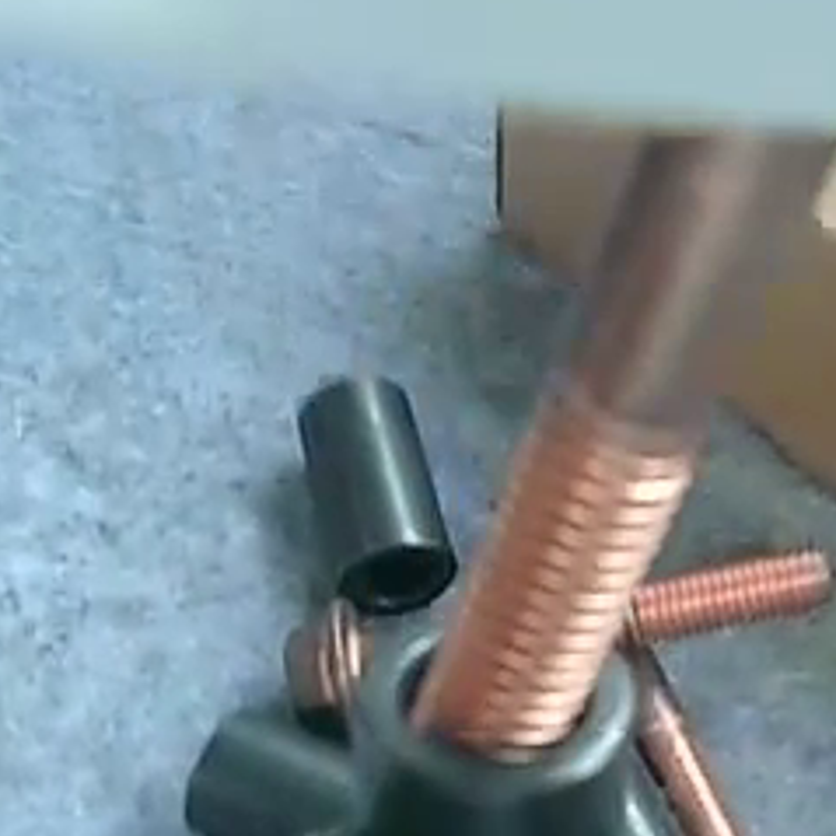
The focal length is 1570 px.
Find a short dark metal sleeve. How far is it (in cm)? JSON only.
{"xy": [376, 508], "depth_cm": 22.4}
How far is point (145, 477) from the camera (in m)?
0.244
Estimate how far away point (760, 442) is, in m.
0.256
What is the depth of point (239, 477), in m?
0.245
